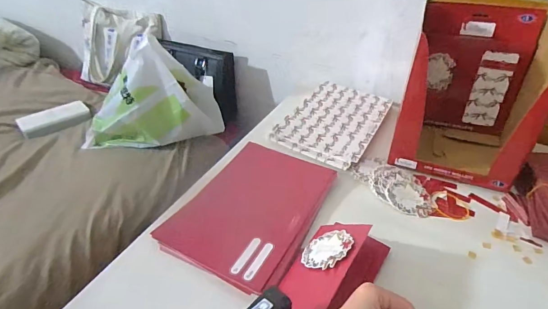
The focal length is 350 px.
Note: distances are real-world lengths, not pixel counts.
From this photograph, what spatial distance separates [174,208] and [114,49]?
30.12 inches

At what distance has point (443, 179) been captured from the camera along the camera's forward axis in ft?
2.01

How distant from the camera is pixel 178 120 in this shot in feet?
2.69

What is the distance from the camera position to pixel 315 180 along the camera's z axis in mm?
577

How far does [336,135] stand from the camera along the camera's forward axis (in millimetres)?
679

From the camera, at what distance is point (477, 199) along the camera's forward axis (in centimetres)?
57.6

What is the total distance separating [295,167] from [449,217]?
0.26 meters

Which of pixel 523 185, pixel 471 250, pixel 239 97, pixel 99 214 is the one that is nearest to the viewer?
pixel 471 250

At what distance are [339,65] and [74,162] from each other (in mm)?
677

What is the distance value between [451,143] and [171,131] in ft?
2.04

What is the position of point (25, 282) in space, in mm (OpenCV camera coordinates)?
(-412, 212, 575)

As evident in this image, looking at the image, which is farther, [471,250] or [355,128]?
[355,128]

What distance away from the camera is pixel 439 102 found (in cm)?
71.3

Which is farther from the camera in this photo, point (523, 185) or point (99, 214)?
point (99, 214)

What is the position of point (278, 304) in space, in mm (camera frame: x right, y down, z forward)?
(5, 142, 326)

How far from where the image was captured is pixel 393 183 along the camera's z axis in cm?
58.0

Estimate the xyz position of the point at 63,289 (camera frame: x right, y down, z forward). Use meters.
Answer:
(-0.362, 0.231, 0.596)

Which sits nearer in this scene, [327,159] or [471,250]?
[471,250]

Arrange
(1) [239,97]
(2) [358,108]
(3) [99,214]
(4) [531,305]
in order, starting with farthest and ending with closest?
(1) [239,97] → (2) [358,108] → (3) [99,214] → (4) [531,305]

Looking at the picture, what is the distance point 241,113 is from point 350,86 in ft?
1.10

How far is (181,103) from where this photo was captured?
0.79 m

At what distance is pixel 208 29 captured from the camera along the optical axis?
964 millimetres

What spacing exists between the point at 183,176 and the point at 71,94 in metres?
0.50
